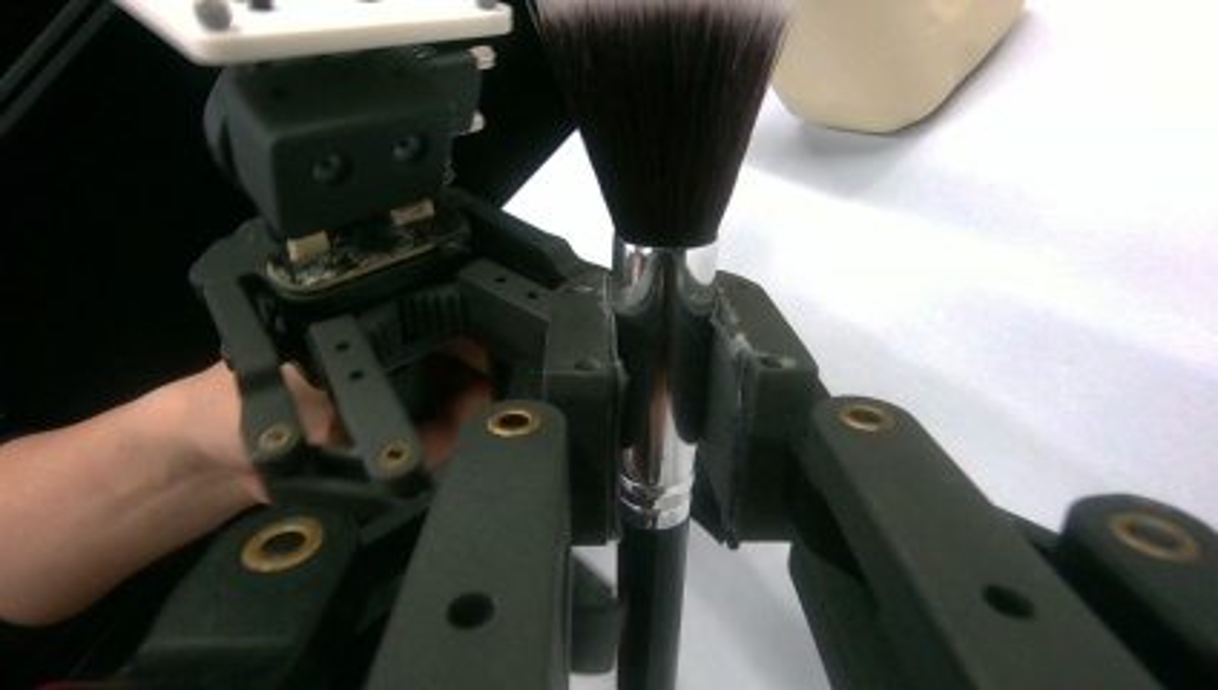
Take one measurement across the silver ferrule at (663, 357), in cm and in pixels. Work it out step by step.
Physical size ≈ 4.0 cm
Edge pixels: (663, 248), (663, 527)
Size in pixels = 527 - 248 = 279 px
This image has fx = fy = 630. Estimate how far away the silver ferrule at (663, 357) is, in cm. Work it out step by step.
Depth = focal length · physical size / size in pixels = 630 · 4.0 / 279 = 9.0 cm
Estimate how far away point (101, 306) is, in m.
0.711
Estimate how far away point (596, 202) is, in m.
0.390
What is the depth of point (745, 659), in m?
0.173
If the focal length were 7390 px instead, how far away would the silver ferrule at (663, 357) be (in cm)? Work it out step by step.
Depth = focal length · physical size / size in pixels = 7390 · 4.0 / 279 = 105.9 cm
